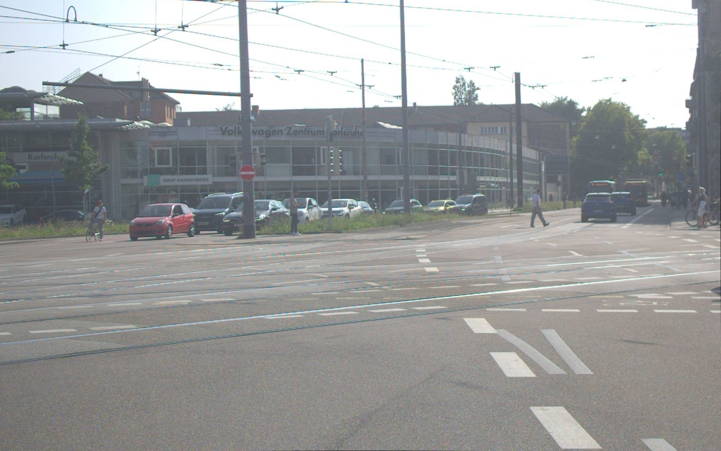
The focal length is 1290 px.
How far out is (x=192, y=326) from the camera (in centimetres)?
1499

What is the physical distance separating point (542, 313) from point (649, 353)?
3817 millimetres

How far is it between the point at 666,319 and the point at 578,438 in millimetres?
7415

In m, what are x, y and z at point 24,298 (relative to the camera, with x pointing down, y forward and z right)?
(1.18, 19.61, -5.09)

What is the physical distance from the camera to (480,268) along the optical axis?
25.4m

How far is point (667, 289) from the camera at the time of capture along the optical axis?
19.2 metres

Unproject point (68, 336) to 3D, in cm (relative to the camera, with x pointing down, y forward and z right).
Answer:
(125, 1399, -315)

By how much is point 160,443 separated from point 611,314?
8.94m

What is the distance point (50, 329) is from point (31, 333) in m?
0.45

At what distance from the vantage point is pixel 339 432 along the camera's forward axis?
8.45 meters

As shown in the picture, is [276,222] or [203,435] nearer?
[203,435]

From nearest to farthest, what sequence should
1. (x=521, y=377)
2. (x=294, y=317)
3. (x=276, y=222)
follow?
(x=521, y=377) < (x=294, y=317) < (x=276, y=222)

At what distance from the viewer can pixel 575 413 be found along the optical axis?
9.27 metres

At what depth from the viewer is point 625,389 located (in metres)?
10.3

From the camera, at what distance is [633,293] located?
18.7 m

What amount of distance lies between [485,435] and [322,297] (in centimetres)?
1038

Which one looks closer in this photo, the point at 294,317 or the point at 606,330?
the point at 606,330

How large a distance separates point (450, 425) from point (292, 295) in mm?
10604

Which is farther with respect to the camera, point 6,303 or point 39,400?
point 6,303

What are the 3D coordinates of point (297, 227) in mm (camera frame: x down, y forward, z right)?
(259, 52286, -2438)

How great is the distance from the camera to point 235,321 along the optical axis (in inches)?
609

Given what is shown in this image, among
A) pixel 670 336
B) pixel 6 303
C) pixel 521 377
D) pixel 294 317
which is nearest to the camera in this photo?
pixel 521 377

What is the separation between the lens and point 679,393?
10173mm
